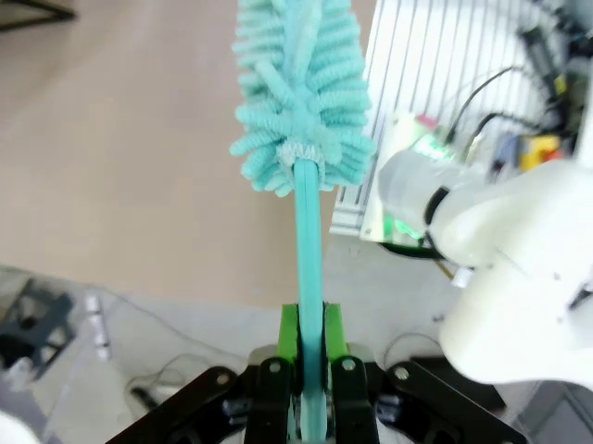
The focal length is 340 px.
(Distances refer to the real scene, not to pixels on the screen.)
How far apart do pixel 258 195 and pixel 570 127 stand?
700 millimetres

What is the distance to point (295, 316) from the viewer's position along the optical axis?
13.1cm

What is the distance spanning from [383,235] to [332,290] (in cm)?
96.2

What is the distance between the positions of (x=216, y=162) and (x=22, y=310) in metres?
1.76

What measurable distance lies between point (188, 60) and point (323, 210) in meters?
0.27

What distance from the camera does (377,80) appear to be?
531 millimetres

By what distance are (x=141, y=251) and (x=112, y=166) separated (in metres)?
0.13

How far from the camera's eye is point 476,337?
0.935ft

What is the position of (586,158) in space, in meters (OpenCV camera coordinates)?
(0.596, -0.145, 0.512)

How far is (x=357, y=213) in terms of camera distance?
2.052 ft

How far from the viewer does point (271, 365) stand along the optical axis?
4.11 inches

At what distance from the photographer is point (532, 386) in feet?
7.27

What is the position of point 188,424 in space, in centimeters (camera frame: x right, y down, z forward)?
(-3.3, 5.8, 8.3)

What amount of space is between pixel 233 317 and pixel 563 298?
152.6 centimetres

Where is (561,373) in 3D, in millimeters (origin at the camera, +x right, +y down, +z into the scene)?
(245, 137, 227)

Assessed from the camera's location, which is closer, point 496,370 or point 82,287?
point 496,370

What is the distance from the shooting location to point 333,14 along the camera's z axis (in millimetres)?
133

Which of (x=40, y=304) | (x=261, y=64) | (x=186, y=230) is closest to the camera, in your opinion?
(x=261, y=64)

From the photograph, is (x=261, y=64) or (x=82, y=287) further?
(x=82, y=287)

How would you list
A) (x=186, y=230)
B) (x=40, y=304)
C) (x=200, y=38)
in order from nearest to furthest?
(x=200, y=38), (x=186, y=230), (x=40, y=304)

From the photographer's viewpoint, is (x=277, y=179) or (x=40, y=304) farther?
(x=40, y=304)

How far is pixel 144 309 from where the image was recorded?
1.53 m

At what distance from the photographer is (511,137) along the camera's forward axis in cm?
57.9
